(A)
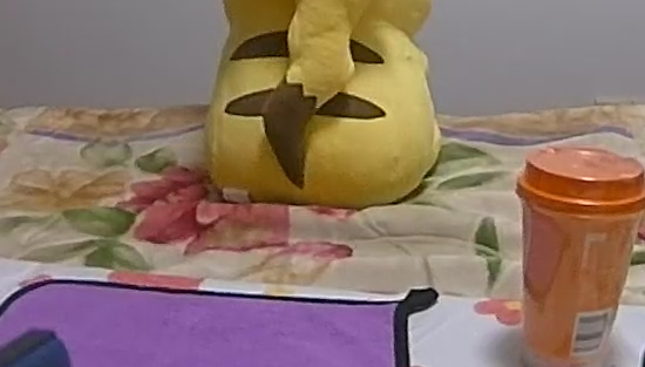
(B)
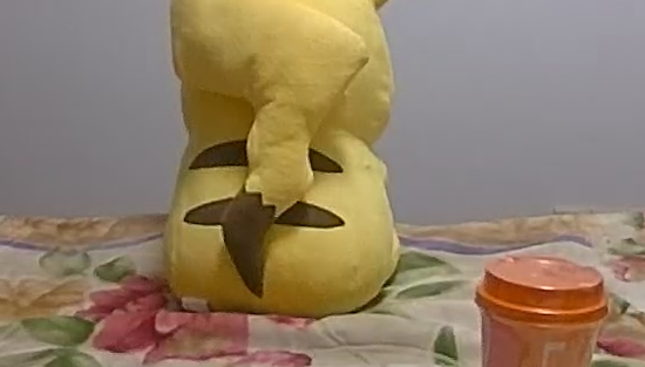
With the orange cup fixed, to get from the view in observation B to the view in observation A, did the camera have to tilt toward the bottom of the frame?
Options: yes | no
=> yes
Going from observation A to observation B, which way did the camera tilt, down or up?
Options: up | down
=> up
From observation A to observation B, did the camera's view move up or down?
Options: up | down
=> up
